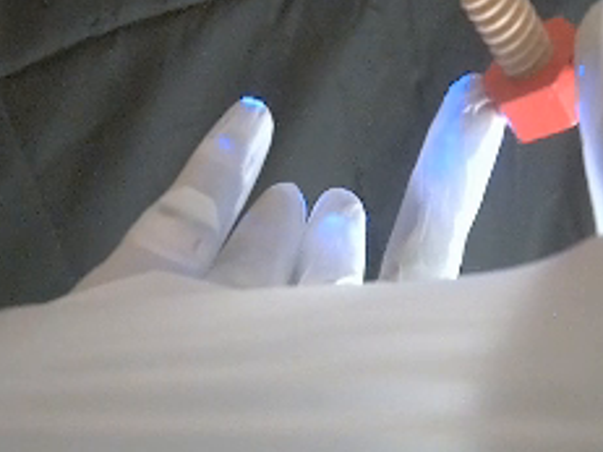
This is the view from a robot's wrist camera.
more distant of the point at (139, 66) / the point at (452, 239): the point at (139, 66)
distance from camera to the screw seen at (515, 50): 12.5 centimeters
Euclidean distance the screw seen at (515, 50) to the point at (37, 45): 48.3 centimeters
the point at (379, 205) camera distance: 61.4 centimeters
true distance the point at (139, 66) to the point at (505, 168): 40.6 centimeters
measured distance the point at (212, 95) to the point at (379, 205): 19.8 centimeters
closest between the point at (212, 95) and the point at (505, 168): the point at (212, 95)
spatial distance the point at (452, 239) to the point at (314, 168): 45.1 centimeters
